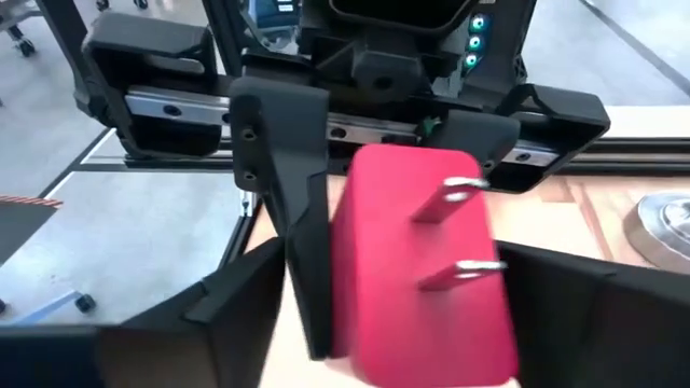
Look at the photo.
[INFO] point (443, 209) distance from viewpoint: 6.3 cm
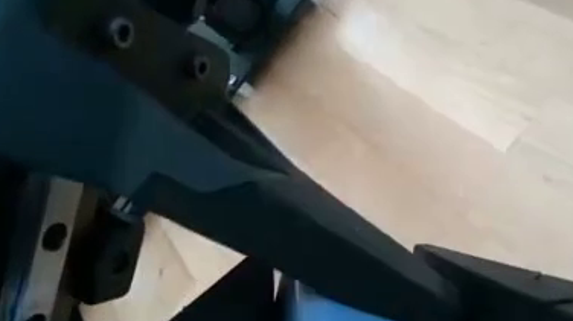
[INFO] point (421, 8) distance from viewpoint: 38.5 cm
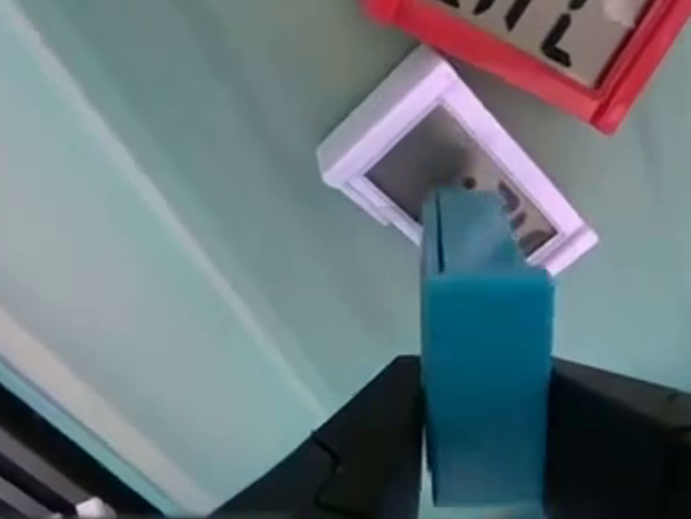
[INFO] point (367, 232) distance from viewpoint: 16.4 cm
